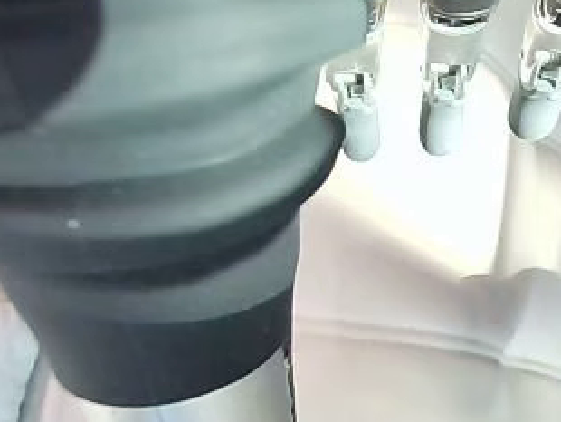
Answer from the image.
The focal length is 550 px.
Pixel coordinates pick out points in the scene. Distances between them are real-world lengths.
Distance from the spot at pixel (154, 165) to the spot at pixel (500, 375)? A rough figure will do.
About 0.36 m
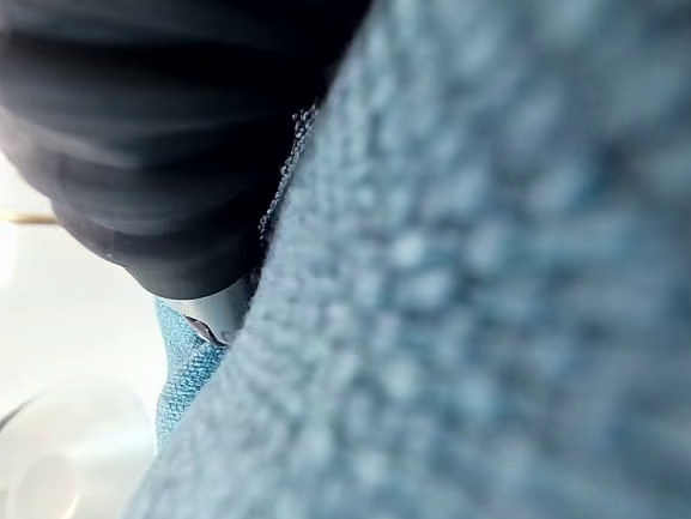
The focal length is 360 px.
Distance from the spot at pixel (676, 97) to the spot at pixel (413, 222)? A rough figure will do.
About 0.04 m
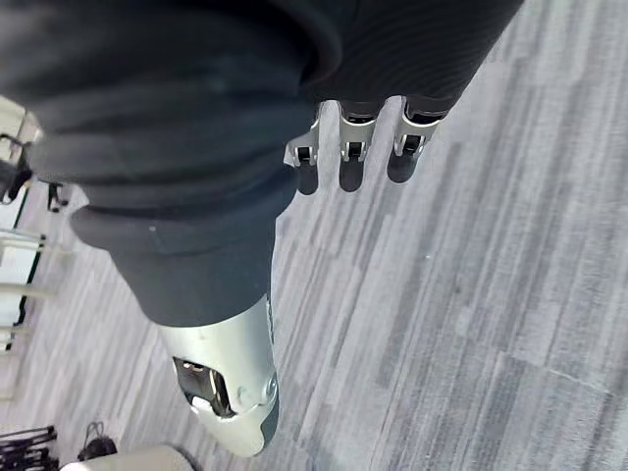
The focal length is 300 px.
Distance from the spot at pixel (579, 402) to the spot at pixel (413, 74)? A rough figure will do.
About 0.62 m
